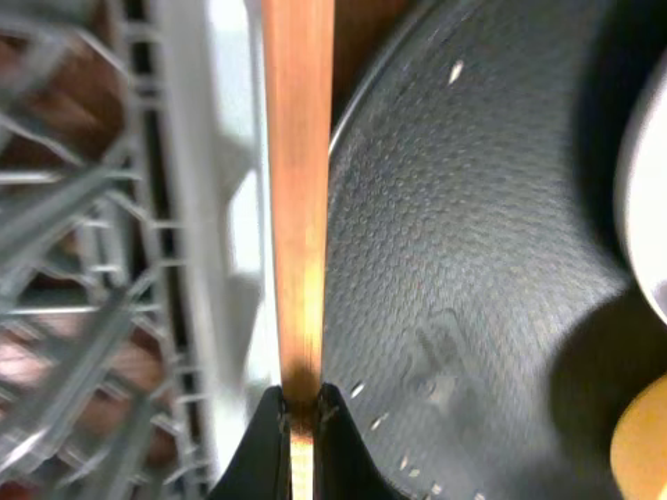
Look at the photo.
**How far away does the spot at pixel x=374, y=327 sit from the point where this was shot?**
about 210 mm

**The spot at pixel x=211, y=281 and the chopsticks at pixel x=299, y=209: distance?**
about 122 mm

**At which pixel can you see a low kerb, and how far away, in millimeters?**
low kerb not visible

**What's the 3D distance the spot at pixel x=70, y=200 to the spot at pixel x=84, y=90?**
about 45 mm

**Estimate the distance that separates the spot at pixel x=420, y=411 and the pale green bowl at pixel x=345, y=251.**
not in the image

